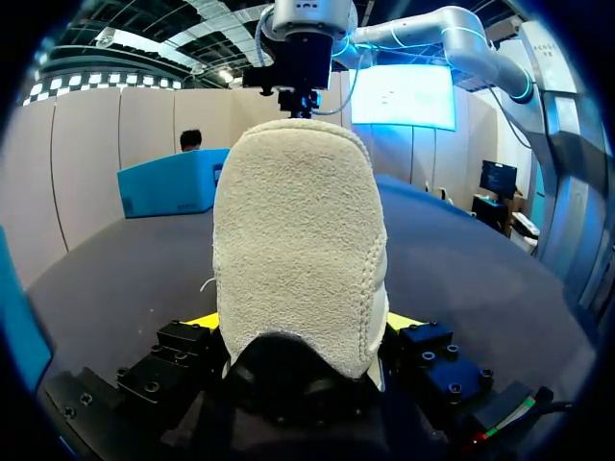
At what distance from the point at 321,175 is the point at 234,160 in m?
0.03

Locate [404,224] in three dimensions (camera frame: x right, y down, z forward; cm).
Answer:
(17.1, -1.9, 32.5)

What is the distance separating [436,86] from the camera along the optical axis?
3.756 ft

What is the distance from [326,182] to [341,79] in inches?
98.00

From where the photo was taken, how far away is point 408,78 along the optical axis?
1.26m

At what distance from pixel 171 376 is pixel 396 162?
2.35 m

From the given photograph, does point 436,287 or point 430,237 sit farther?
point 430,237

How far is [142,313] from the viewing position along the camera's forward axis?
0.13 meters

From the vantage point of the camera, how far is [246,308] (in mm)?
61

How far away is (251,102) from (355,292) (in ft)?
9.21

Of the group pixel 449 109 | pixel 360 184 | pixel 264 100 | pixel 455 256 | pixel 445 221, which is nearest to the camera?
pixel 360 184

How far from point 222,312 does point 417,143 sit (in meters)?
2.36

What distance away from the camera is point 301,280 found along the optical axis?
60 millimetres

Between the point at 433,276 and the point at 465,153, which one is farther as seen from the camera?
the point at 465,153

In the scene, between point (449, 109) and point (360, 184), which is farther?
point (449, 109)

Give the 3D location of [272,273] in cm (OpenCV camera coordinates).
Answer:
(-1.0, 1.2, 6.0)

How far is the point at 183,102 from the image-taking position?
176.7 cm

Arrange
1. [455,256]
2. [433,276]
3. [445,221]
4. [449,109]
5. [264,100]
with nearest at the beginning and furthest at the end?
[433,276] → [455,256] → [445,221] → [449,109] → [264,100]

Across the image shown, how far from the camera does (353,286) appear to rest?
0.197 feet

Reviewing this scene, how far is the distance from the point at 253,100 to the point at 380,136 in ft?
5.37

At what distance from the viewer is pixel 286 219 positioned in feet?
0.20

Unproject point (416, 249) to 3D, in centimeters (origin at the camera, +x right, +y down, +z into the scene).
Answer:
(14.7, 1.9, 24.0)

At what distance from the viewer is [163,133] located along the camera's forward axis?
5.705 feet
